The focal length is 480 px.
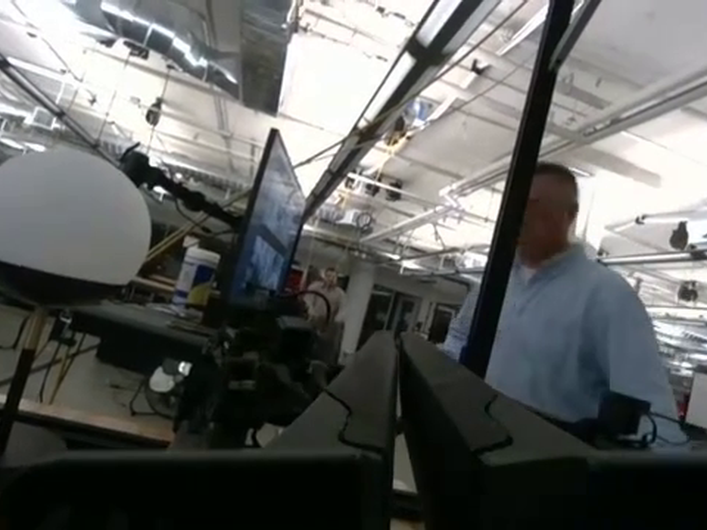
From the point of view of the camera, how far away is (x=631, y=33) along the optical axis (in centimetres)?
260.7

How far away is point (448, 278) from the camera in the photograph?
196.54 inches

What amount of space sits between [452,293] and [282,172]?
156.25 inches

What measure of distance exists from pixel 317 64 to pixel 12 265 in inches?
133.50

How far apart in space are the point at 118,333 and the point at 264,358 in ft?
2.044

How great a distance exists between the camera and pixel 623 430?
805 mm

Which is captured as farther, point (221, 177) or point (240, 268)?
point (221, 177)

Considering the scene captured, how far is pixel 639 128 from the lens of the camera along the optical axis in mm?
3321

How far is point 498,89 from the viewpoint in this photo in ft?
10.787

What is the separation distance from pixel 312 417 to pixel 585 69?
11.445 ft

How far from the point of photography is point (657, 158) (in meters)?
3.573

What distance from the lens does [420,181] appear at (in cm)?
492.5

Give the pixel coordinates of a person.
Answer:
(564, 331)

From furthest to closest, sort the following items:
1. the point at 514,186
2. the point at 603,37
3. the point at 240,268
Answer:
the point at 603,37
the point at 240,268
the point at 514,186

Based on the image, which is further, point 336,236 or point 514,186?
point 336,236

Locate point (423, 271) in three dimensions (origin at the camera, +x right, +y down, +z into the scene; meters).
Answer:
(0.729, 0.071, 4.992)

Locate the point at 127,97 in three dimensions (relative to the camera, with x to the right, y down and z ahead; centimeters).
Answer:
(-213.8, -157.9, 450.0)

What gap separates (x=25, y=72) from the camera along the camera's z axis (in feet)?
14.374
